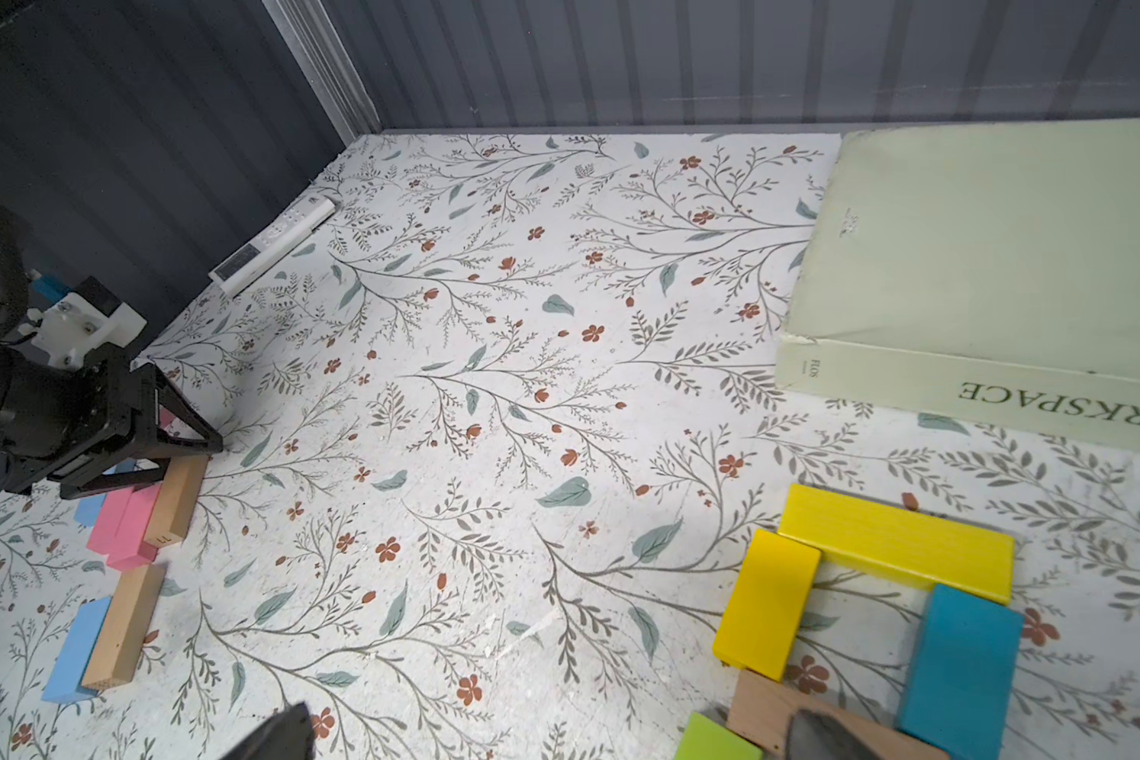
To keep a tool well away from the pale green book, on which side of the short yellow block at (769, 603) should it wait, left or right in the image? left
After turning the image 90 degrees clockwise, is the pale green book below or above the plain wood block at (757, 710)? below
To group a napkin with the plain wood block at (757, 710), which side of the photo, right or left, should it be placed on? right
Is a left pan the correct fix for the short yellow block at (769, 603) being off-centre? no
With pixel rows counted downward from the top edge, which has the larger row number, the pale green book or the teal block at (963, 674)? the teal block
